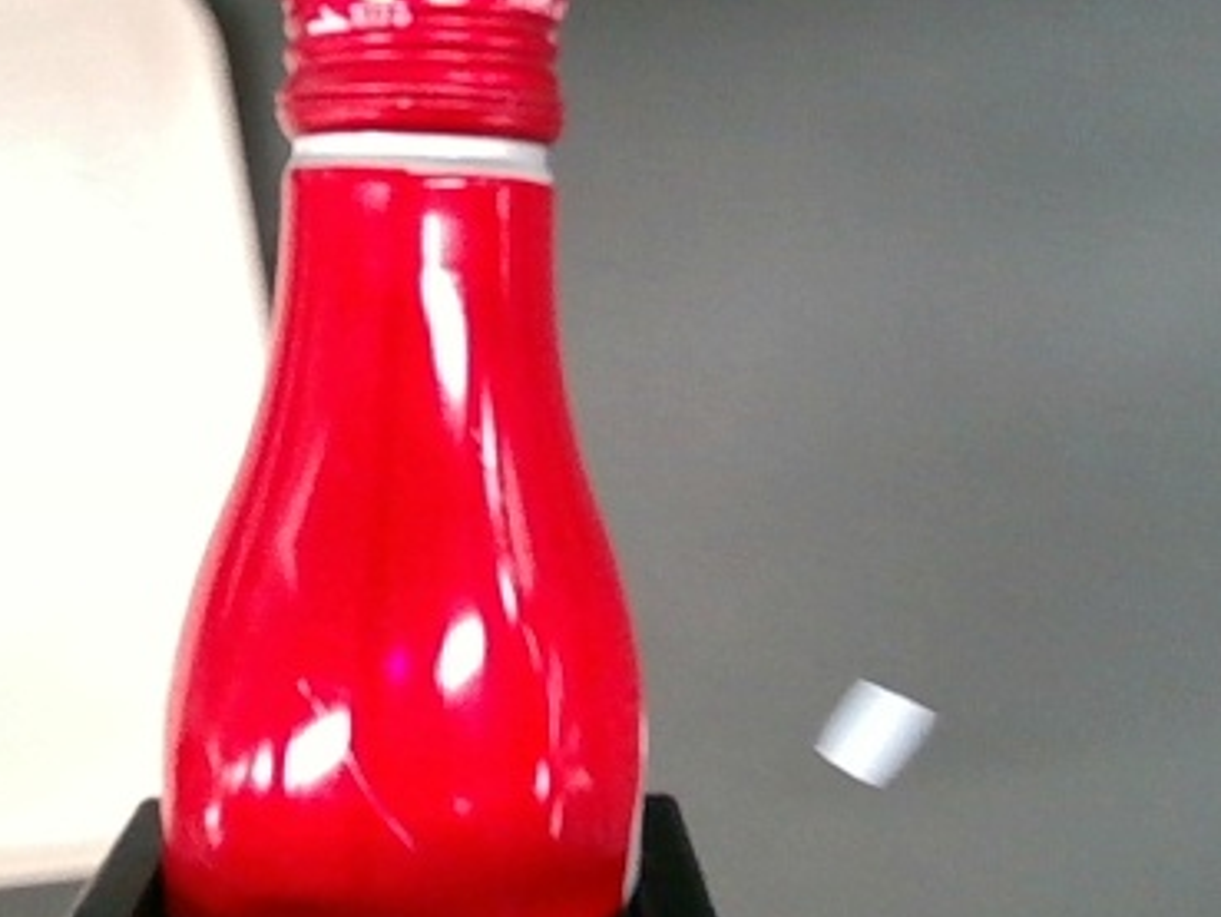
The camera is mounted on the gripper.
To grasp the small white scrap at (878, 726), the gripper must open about 0.028 meters.
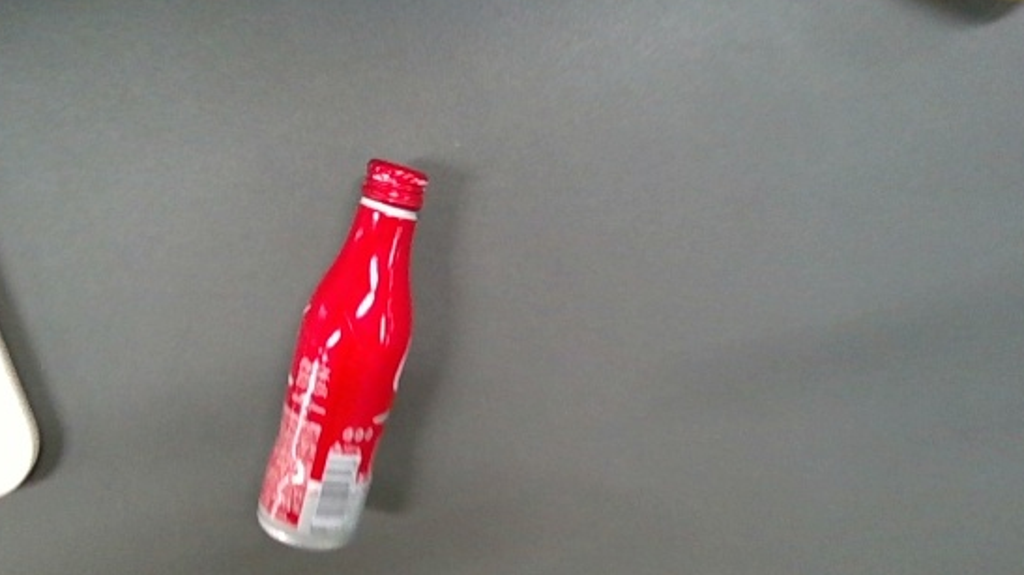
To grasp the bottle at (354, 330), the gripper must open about 0.051 meters.
